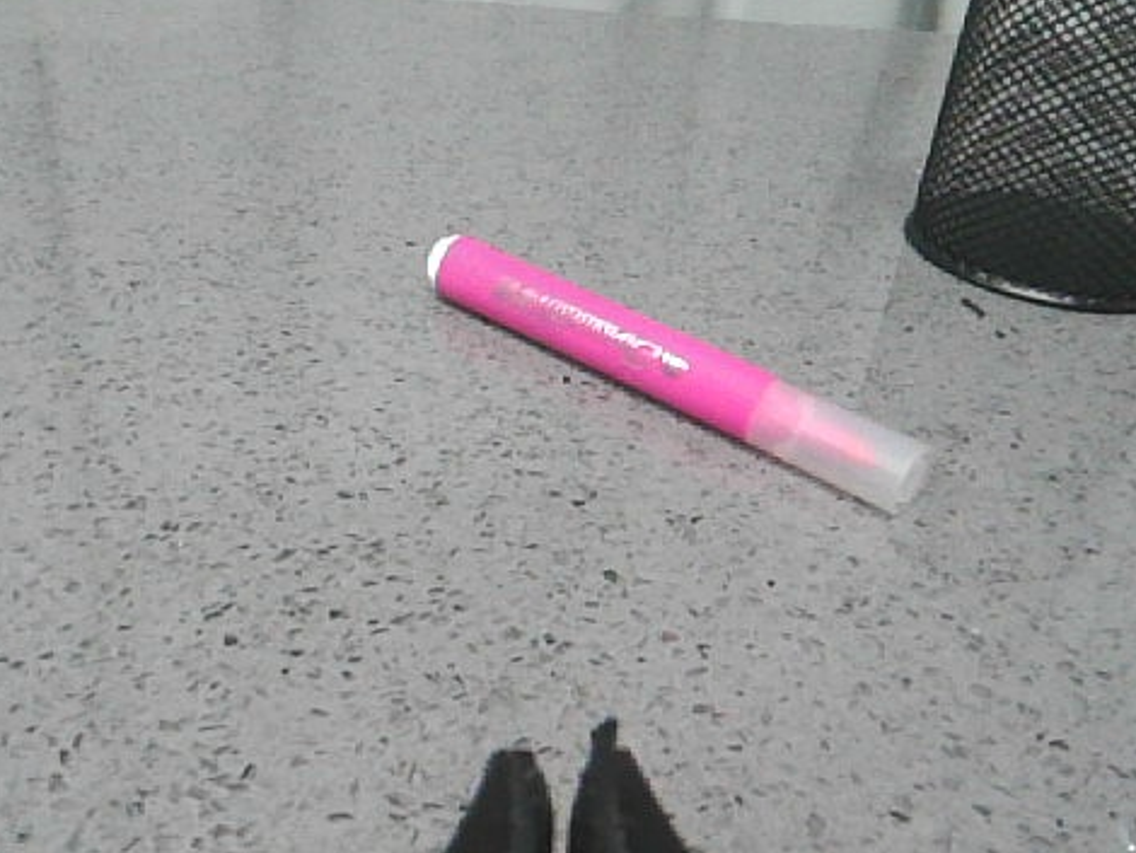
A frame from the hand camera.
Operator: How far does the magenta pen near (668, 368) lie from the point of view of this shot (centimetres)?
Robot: 26.1
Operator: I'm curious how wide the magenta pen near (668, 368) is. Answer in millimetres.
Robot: 16
